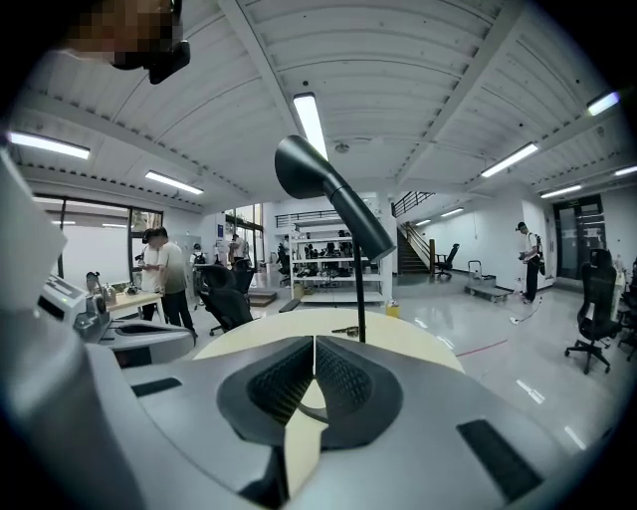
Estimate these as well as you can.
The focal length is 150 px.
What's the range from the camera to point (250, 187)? ~3.41 meters
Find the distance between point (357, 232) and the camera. ~0.22 meters
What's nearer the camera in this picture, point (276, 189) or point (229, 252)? point (276, 189)
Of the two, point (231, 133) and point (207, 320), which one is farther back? point (207, 320)
